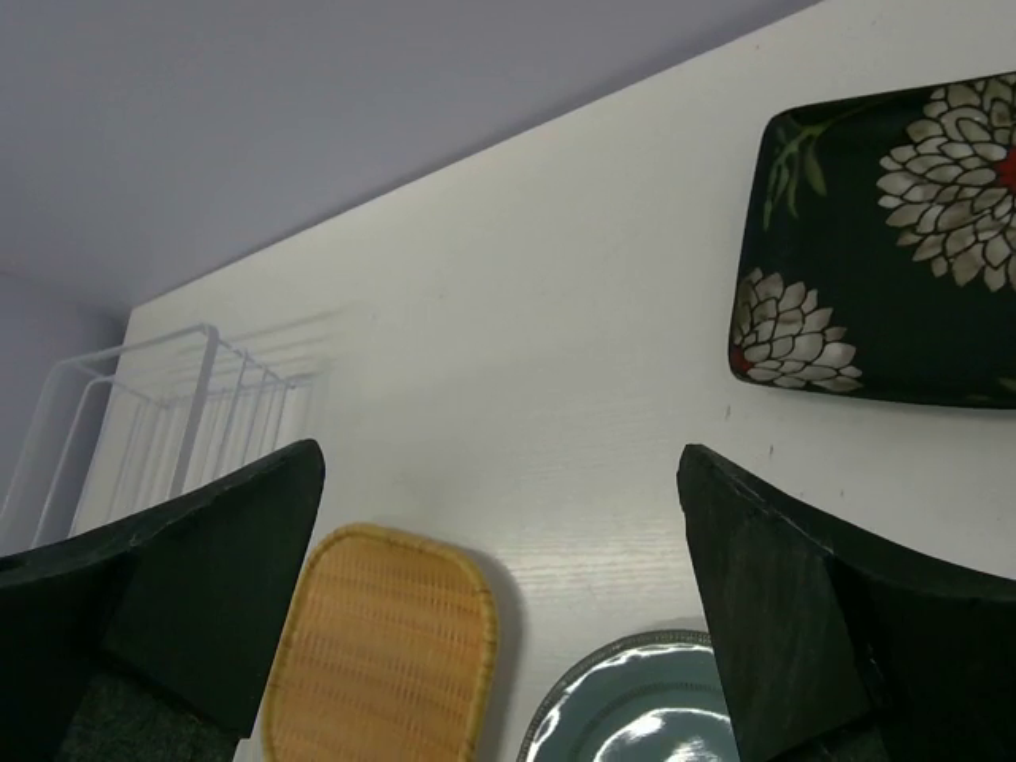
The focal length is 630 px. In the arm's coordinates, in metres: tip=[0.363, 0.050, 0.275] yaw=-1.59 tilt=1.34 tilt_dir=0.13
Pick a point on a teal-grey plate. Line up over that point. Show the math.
Teal-grey plate: at (635, 707)
Going straight down, the gripper lands at: (765, 571)
Offset right in the picture ≈ -0.081 m
Offset up in the picture ≈ -0.072 m
Picture right, in the arm's axes = (cos(yaw), sin(yaw)) = (cos(-1.59), sin(-1.59)) = (-0.019, -1.000)
Picture up, in the arm's axes = (-sin(yaw), cos(yaw)) = (1.000, -0.019)
Move = offset right × picture right + offset up × picture up = -0.081 × (-0.019, -1.000) + (-0.072) × (1.000, -0.019) = (-0.070, 0.082) m
Goal = tip + move = (0.363, 0.050) + (-0.070, 0.082) = (0.293, 0.132) m
Distance to move = √((-0.070)² + 0.082²) = 0.108 m
Lined up before moving (within 0.02 m)? 0.108 ≥ 0.02, so no
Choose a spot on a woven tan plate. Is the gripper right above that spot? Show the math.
Woven tan plate: at (383, 651)
Going straight down, the gripper lands at: (765, 571)
Offset right in the picture ≈ -0.277 m
Offset up in the picture ≈ -0.043 m
Picture right, in the arm's axes = (cos(yaw), sin(yaw)) = (cos(-1.59), sin(-1.59)) = (-0.019, -1.000)
Picture up, in the arm's axes = (-sin(yaw), cos(yaw)) = (1.000, -0.019)
Move = offset right × picture right + offset up × picture up = -0.277 × (-0.019, -1.000) + (-0.043) × (1.000, -0.019) = (-0.038, 0.278) m
Goal = tip + move = (0.363, 0.050) + (-0.038, 0.278) = (0.325, 0.328) m
Distance to move = √((-0.038)² + 0.278²) = 0.281 m
Lined up (within 0.02 m)? 0.281 ≥ 0.02, so no
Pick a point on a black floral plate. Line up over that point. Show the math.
Black floral plate: at (889, 270)
Going straight down, the gripper lands at: (765, 571)
Offset right in the picture ≈ 0.096 m
Offset up in the picture ≈ 0.160 m
Picture right, in the arm's axes = (cos(yaw), sin(yaw)) = (cos(-1.59), sin(-1.59)) = (-0.019, -1.000)
Picture up, in the arm's axes = (-sin(yaw), cos(yaw)) = (1.000, -0.019)
Move = offset right × picture right + offset up × picture up = 0.096 × (-0.019, -1.000) + 0.160 × (1.000, -0.019) = (0.158, -0.099) m
Goal = tip + move = (0.363, 0.050) + (0.158, -0.099) = (0.521, -0.049) m
Distance to move = √(0.158² + (-0.099)²) = 0.186 m
Lined up before moving (within 0.02 m)? 0.186 ≥ 0.02, so no
